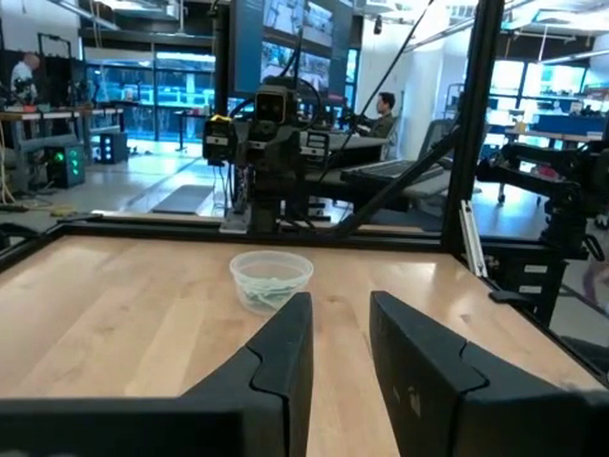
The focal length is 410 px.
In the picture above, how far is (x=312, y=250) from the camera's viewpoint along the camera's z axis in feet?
2.47

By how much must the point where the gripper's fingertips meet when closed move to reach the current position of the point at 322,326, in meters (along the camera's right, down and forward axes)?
(0.013, 0.098, 0.383)

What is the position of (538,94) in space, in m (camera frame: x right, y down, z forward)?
(2.867, -1.640, 5.045)

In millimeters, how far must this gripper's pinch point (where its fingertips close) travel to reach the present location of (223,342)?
363

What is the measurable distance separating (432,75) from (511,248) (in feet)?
15.41

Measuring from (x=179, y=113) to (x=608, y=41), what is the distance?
538.9 centimetres

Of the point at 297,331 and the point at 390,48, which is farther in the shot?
the point at 390,48

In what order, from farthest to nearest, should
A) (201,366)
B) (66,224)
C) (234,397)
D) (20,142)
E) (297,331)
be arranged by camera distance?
(20,142)
(66,224)
(201,366)
(297,331)
(234,397)

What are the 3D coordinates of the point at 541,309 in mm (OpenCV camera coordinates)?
(474, 162, 821)

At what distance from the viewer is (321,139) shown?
59.4 centimetres

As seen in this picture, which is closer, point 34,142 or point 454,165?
point 454,165

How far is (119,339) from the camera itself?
17.11 inches

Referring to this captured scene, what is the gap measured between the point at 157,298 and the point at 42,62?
17.757 feet

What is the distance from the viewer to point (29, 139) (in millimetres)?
4521

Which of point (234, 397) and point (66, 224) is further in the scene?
point (66, 224)

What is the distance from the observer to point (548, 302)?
32.29 inches

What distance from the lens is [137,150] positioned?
18.737 feet

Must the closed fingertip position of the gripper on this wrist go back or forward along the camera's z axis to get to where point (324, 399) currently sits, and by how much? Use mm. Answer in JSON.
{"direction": "forward", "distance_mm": 257}

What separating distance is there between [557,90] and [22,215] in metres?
6.16

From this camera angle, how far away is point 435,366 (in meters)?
0.07

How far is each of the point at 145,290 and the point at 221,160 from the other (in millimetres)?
211

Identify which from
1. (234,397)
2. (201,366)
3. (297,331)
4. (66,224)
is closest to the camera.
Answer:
(234,397)

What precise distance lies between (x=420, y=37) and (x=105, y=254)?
205.86 inches

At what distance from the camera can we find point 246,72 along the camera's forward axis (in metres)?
1.12

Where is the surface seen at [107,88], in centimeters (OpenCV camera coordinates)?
(-260.7, -184.8, 537.8)

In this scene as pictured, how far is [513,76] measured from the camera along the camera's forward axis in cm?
504.4

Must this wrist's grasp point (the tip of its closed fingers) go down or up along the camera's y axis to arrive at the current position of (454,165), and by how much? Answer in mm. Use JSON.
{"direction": "up", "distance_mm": 136}
